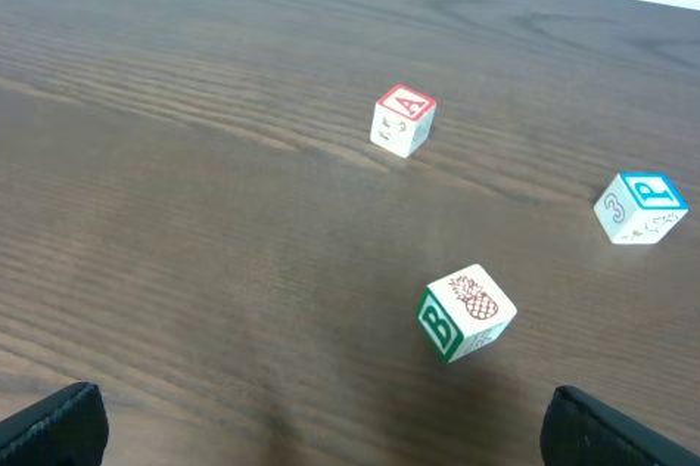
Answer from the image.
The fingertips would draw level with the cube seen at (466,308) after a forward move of 106 mm.
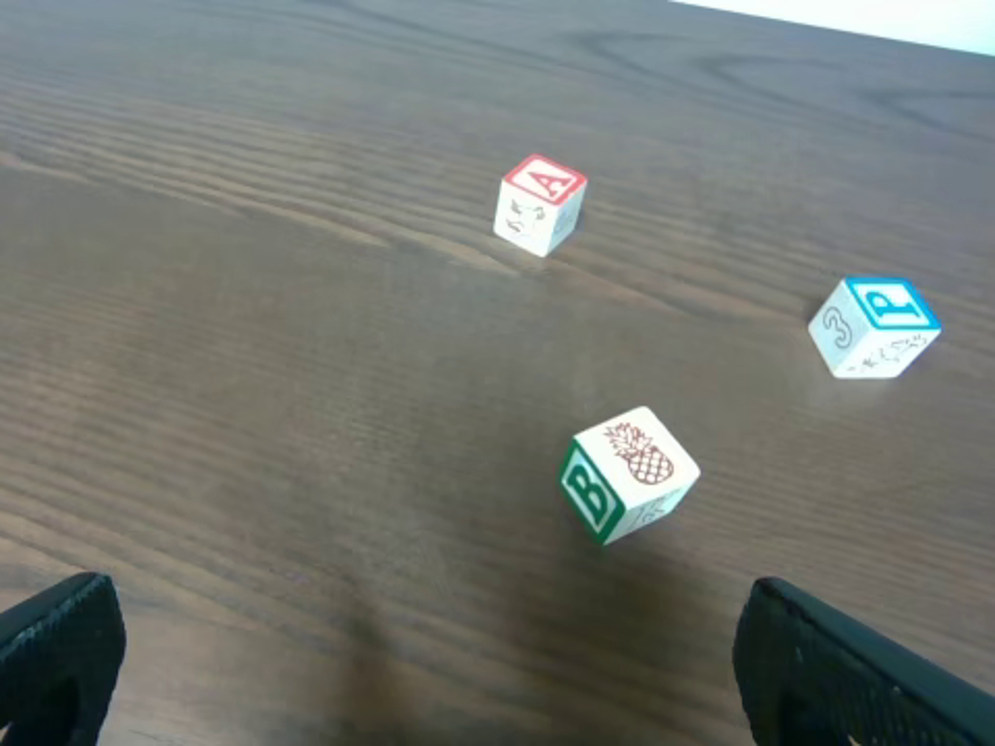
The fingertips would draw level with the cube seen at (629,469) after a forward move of 106 mm.
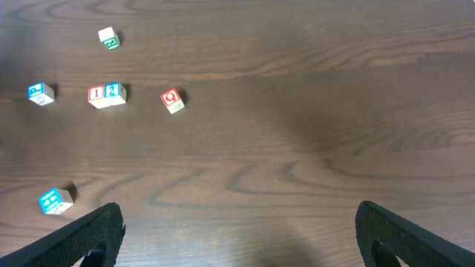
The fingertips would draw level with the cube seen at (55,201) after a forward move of 232 mm.
